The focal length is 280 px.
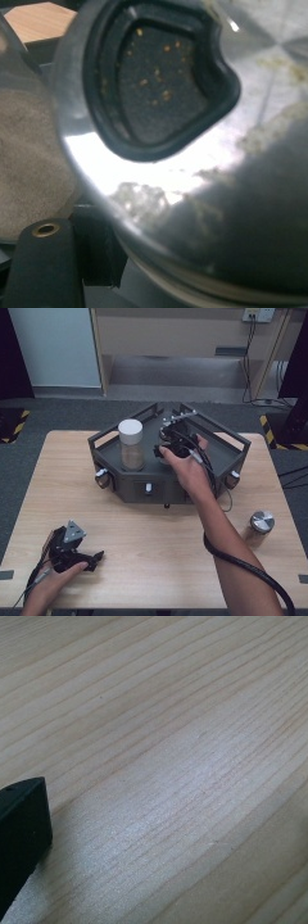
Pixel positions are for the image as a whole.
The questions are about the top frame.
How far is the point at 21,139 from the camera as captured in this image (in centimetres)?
15.2

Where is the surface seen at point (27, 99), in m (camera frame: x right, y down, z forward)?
(-0.071, -0.031, 0.173)

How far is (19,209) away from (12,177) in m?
0.020

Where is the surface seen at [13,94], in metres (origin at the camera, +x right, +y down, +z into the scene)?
(-0.080, -0.035, 0.176)

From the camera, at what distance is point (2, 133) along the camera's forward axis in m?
0.155

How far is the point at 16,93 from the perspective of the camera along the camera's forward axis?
176mm

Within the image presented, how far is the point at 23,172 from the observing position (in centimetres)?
14.0

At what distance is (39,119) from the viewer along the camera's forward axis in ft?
0.527

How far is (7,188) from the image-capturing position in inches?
5.34

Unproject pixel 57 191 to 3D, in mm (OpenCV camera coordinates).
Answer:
(-41, 16, 129)

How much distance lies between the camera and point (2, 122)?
0.160 m

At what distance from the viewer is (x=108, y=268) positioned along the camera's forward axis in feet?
0.249

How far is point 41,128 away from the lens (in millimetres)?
156
